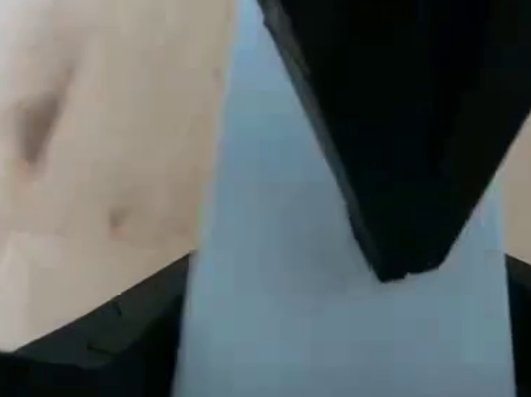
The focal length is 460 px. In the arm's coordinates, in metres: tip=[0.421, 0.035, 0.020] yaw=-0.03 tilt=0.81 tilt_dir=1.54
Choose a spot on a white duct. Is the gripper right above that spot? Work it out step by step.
White duct: at (331, 358)
Going straight down, the gripper lands at: (348, 270)
Gap right in the image ≈ -0.006 m
Gap up in the image ≈ -0.023 m
Image right, in the arm's axes = (cos(yaw), sin(yaw)) = (cos(-0.03), sin(-0.03)) = (1.000, -0.030)
Image up, in the arm's axes = (-sin(yaw), cos(yaw)) = (0.030, 1.000)
Move = gap right · image right + gap up · image up = -0.006 · (1.000, -0.030) + (-0.023) · (0.030, 1.000) = (-0.007, -0.023) m
Target = tip + move = (0.421, 0.035) + (-0.007, -0.023) = (0.414, 0.012) m
Length of the move = √((-0.007)² + (-0.023)²) = 0.024 m
Lined up (within 0.02 m)? 0.024 ≥ 0.02, so no
